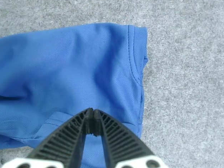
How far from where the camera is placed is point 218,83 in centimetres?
21.4

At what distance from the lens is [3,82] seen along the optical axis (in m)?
0.186

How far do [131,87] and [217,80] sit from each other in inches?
4.76

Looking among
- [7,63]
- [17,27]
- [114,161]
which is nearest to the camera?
[114,161]

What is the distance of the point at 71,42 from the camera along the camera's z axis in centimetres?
19.4

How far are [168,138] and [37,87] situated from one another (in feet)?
0.579

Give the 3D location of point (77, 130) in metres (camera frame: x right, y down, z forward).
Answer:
(-0.022, 0.029, 0.102)

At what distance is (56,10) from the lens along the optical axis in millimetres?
229

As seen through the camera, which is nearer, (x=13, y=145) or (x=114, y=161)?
(x=114, y=161)

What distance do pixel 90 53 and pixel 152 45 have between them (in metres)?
0.088

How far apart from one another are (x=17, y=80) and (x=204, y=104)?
235 millimetres

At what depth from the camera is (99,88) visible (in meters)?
0.197

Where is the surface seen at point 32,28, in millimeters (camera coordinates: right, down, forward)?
(-111, -78, 226)

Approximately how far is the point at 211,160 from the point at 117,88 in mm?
152

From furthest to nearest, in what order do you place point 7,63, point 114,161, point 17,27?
point 17,27 → point 7,63 → point 114,161

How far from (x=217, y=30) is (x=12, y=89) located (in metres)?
0.279

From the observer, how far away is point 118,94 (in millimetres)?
187

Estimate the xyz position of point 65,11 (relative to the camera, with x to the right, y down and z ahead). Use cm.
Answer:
(-6.6, -10.2, 22.8)

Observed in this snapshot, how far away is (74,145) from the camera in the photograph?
90 mm

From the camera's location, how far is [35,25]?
0.226 meters

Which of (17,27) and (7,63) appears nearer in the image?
(7,63)

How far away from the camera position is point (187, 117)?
8.23 inches

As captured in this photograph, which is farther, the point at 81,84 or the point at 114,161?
the point at 81,84
